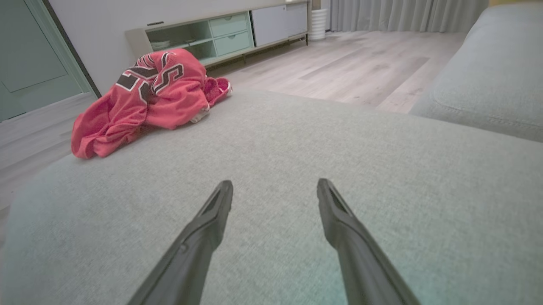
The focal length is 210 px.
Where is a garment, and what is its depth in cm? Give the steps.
Pixel: (157, 96)
Endpoints: (74, 125), (205, 75)
Size in pixels = sqrt((205 - 74)^2 + (125 - 75)^2) = 140 px
Actual size: about 21.3 cm
Depth = focal length * actual size / size in pixels = 210 * 21.3 / 140 = 31.9 cm
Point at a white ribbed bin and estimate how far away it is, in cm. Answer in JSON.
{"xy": [319, 14], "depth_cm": 269.5}
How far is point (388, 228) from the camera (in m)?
0.141
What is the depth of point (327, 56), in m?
2.114
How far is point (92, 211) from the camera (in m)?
0.215
